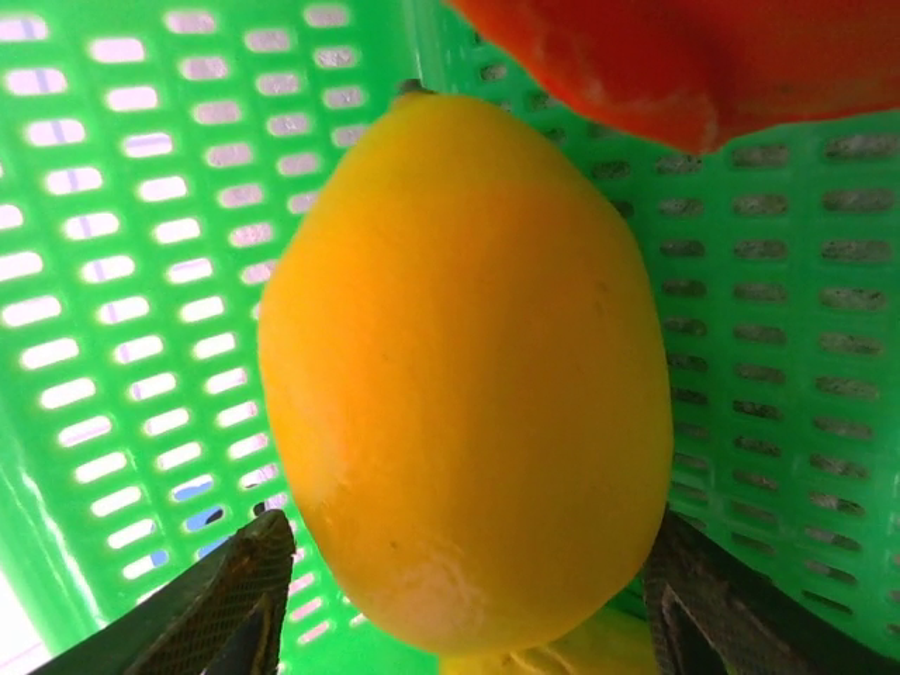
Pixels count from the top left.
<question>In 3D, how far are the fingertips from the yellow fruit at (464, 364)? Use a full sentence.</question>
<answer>From the end effector fingertips to the yellow fruit at (464, 364) it is 4.0 cm.</answer>
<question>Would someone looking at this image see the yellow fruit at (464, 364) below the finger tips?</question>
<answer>No.</answer>
